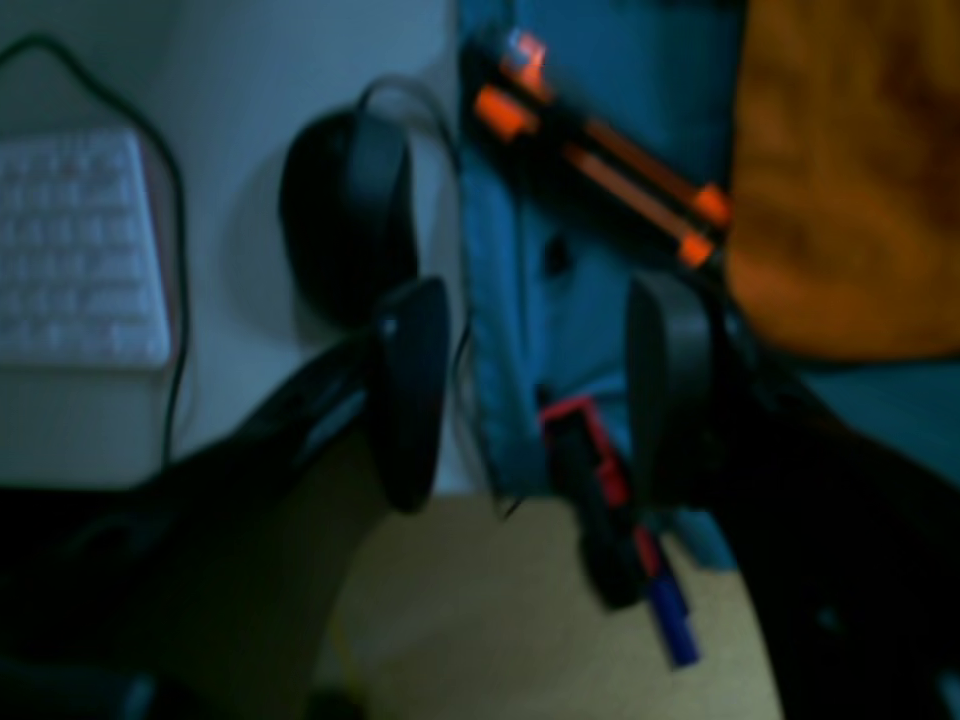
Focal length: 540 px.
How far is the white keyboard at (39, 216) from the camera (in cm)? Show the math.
Real size ≈ 12.5 cm
Edges: (39, 137), (39, 365)
Size in pixels = 365 - 137 = 228 px
Distance from the camera = focal length * real size / size in pixels = 540 * 12.5 / 228 = 29.6 cm
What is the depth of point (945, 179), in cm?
22.6
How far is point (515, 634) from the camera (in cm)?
111.2
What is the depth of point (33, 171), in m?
0.284
